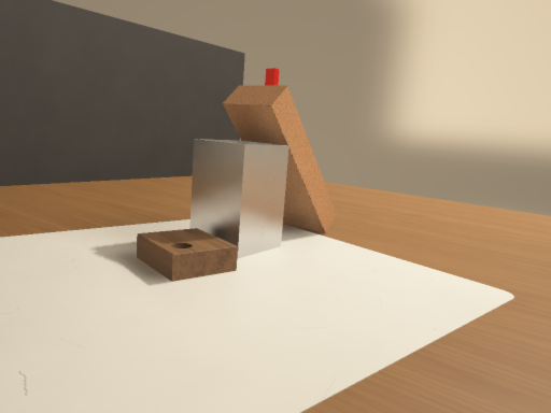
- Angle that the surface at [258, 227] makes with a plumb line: 0 degrees
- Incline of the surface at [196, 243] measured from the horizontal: 1 degree
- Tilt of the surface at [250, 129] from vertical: 42 degrees
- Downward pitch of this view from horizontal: 10 degrees
